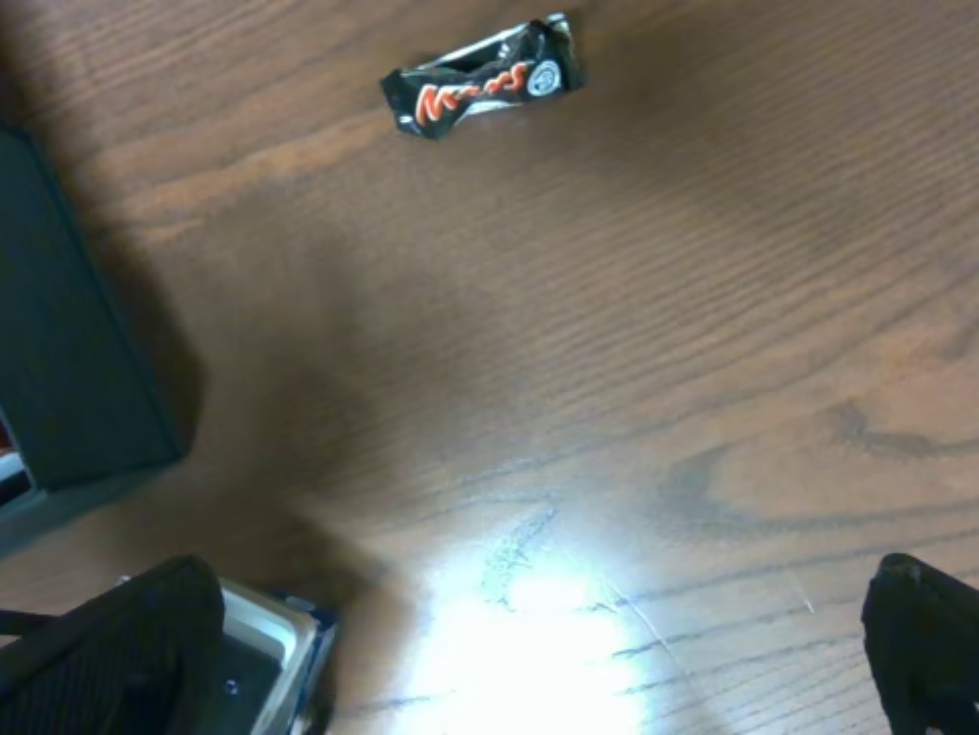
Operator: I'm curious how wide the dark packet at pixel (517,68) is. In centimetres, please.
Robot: 2.8 centimetres
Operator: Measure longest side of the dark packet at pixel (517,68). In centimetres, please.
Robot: 8.0 centimetres
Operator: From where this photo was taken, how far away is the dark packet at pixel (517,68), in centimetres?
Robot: 26.8 centimetres
